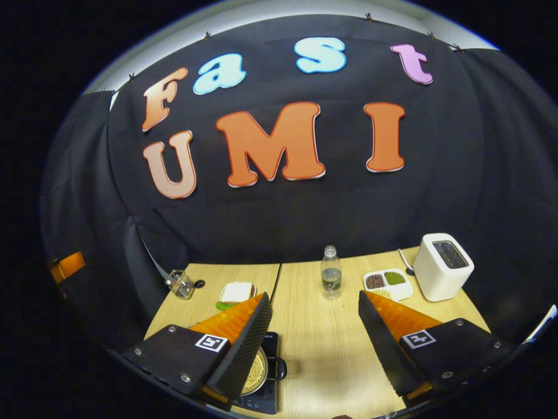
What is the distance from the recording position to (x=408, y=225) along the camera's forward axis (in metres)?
0.635

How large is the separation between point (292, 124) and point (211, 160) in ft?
1.034

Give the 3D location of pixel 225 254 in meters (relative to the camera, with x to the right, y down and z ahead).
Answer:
(-0.249, 0.223, 0.801)

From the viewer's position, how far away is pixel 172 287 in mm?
492

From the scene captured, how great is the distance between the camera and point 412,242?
2.171 feet

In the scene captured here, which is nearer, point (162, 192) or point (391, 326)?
point (391, 326)

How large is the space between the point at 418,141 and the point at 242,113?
24.69 inches

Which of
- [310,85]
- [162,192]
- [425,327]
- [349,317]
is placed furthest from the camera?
[162,192]

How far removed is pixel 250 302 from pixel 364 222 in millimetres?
631

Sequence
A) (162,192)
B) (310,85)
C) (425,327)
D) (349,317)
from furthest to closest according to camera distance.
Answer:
(162,192) → (310,85) → (349,317) → (425,327)

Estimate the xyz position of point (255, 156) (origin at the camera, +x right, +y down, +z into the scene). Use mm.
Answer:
(-83, -198, 599)

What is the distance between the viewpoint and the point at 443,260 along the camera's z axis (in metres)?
0.290

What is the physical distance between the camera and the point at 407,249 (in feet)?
1.766

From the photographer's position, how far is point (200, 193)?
0.695 metres

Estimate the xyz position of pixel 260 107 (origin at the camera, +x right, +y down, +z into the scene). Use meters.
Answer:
(-0.075, -0.376, 0.529)

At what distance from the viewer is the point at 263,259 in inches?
30.77

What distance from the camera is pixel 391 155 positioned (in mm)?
529

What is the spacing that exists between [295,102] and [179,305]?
82.2cm

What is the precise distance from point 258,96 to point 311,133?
0.238 m

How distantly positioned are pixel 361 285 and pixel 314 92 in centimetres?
69.3

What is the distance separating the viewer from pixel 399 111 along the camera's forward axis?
456mm

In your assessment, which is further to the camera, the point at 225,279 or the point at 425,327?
the point at 225,279

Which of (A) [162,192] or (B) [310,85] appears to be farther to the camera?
(A) [162,192]
